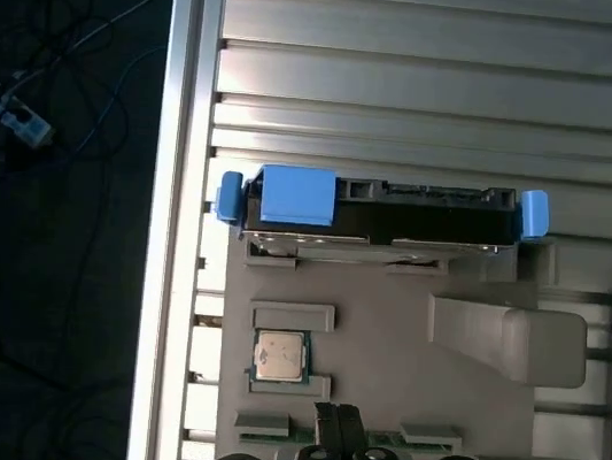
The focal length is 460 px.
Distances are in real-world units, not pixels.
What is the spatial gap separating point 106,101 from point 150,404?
1051 mm

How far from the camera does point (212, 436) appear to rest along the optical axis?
30.9 cm

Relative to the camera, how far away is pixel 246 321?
0.300 metres

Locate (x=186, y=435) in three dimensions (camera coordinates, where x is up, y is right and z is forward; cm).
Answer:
(-14.4, -8.4, 31.0)

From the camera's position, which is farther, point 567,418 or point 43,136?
point 43,136

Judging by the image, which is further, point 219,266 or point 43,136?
point 43,136

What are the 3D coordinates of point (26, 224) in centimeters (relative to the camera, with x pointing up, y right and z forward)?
(1.3, -69.7, 112.4)

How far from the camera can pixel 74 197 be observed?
1.139m

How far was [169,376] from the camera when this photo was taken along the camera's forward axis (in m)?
0.312

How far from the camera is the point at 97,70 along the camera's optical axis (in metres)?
1.176

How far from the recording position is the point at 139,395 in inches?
12.17

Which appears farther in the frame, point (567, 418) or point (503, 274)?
point (567, 418)

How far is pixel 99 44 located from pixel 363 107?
43.25 inches

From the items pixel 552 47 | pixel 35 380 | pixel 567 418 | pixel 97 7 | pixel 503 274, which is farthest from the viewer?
pixel 97 7

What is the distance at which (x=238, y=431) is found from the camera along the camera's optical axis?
28.0 cm

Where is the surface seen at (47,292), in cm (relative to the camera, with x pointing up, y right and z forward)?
(-15.6, -64.2, 111.2)

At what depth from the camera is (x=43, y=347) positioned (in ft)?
3.612

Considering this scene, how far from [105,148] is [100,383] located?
0.588 metres

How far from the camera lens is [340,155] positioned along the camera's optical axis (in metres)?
0.328

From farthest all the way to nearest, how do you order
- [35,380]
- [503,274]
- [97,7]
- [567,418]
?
[97,7] → [35,380] → [567,418] → [503,274]

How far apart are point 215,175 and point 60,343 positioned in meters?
1.003

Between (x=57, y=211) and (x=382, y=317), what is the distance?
42.11 inches

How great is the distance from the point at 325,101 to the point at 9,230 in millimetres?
1095
